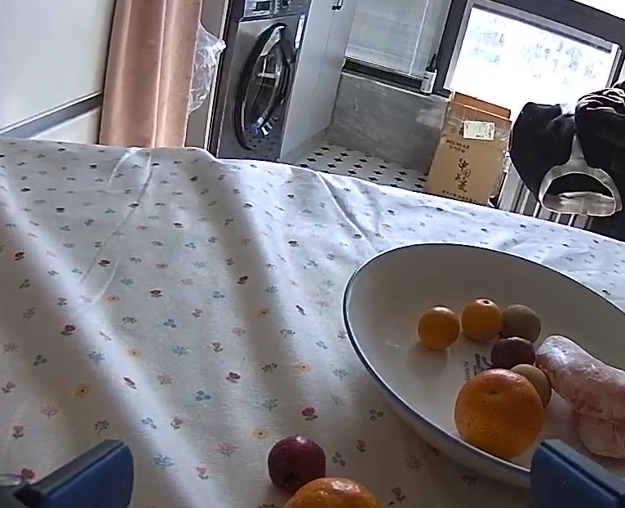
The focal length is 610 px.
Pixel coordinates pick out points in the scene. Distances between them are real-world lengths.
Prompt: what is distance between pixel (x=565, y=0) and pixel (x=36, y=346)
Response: 277.3 centimeters

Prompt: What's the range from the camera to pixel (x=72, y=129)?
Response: 110.4 centimeters

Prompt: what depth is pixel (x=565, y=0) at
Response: 242.3 centimeters

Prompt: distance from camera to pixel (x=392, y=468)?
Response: 26.5 centimeters

